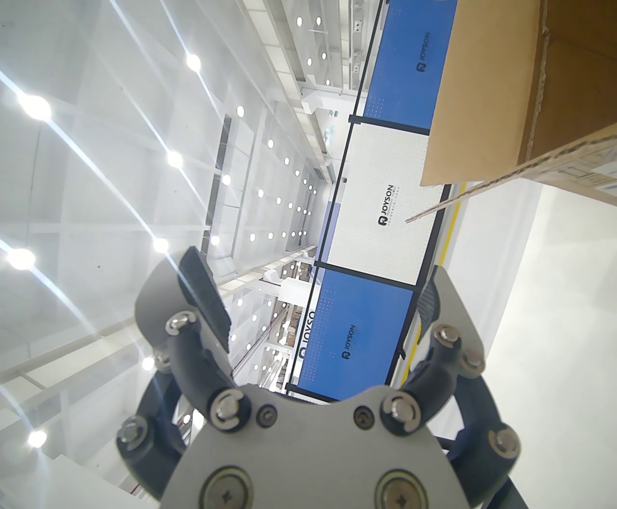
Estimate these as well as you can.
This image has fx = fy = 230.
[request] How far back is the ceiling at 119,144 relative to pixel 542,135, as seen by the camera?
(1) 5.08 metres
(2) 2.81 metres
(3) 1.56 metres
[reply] 1
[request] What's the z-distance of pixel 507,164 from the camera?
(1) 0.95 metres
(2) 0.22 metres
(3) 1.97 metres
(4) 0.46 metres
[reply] 2
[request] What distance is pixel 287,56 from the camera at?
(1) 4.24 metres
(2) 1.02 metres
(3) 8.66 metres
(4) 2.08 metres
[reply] 3
